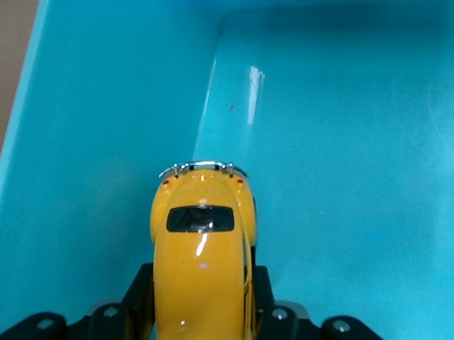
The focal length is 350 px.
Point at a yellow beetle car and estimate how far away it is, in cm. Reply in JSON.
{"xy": [204, 224], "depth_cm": 13.1}
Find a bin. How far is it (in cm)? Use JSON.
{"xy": [344, 70], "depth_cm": 16.4}
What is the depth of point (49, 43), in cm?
10.9
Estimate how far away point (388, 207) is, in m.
0.147
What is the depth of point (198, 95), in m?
0.185
